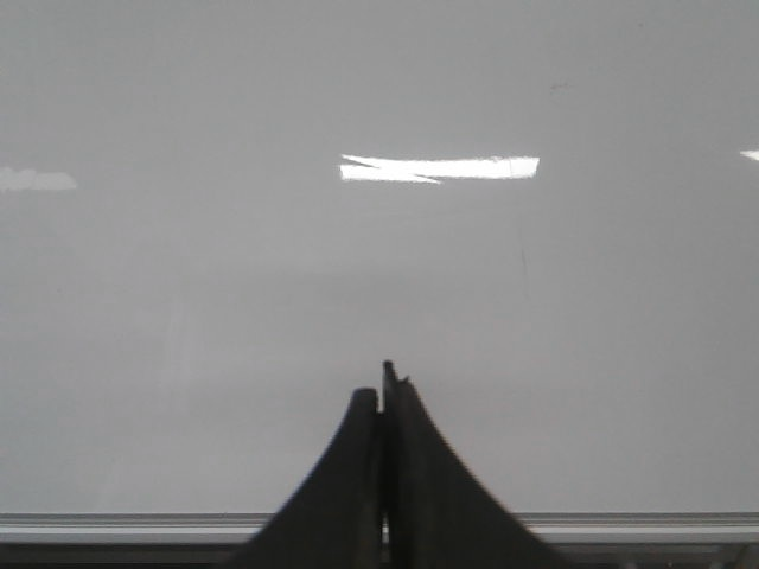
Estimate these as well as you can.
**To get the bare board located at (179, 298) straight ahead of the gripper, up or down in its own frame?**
Down.

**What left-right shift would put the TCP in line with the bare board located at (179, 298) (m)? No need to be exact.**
Left 0.12m.

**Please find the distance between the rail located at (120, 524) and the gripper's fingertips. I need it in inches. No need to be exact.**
~12in.

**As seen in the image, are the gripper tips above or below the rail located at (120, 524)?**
Above.

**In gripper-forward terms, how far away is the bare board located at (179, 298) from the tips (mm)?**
~218mm.

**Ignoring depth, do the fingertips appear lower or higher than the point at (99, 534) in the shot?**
Higher.

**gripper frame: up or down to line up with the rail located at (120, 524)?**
Down.

